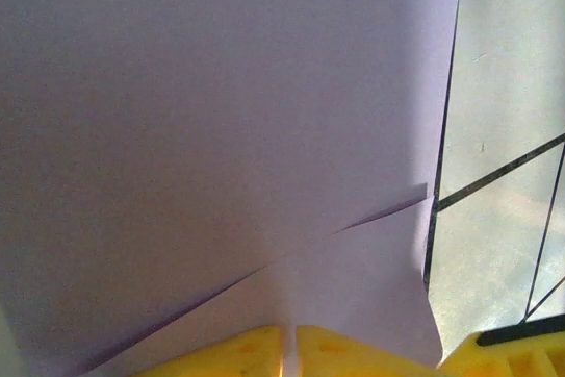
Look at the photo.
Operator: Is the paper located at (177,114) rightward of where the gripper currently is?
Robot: No
